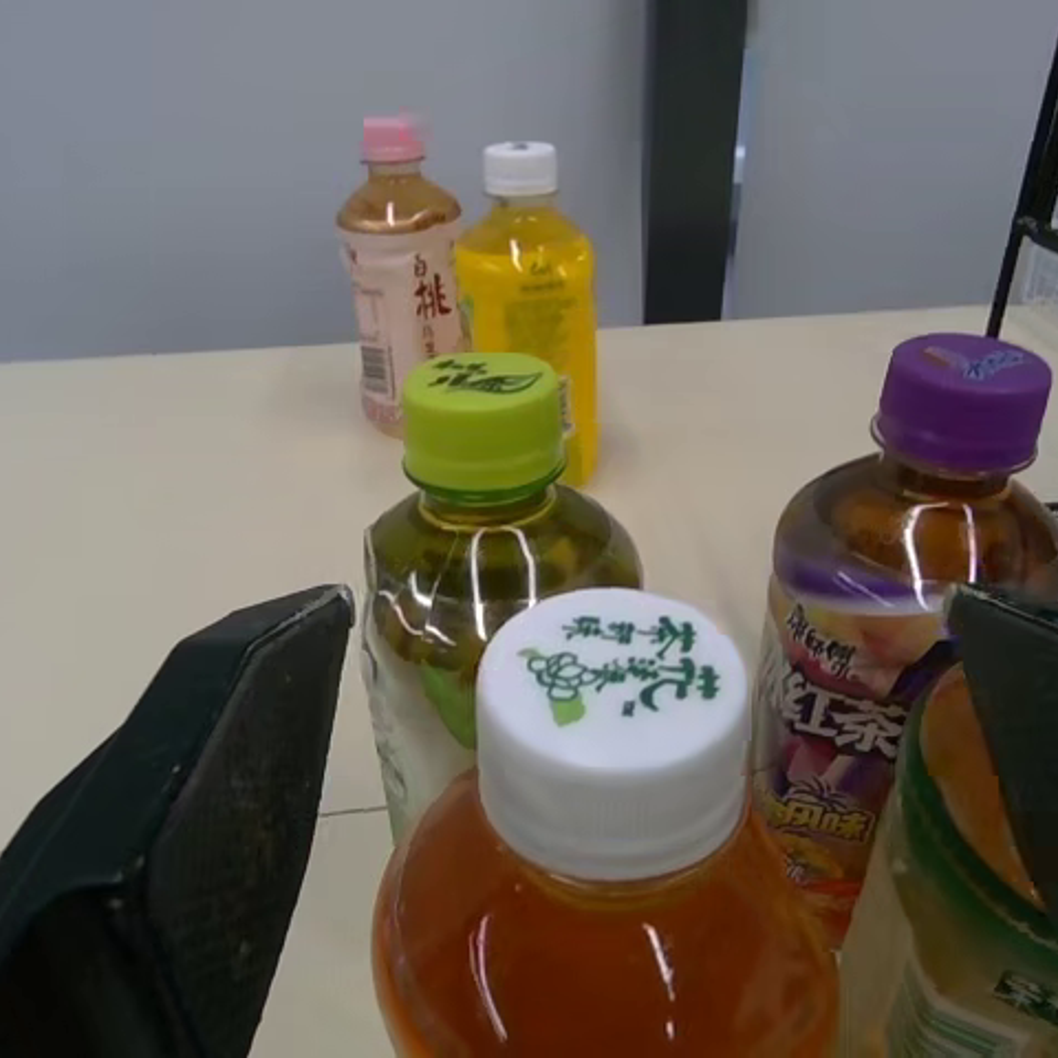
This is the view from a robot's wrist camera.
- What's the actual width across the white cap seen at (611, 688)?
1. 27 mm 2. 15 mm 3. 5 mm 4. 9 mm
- 1. 27 mm
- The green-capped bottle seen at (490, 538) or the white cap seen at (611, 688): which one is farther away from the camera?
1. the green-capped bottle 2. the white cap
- 1. the green-capped bottle
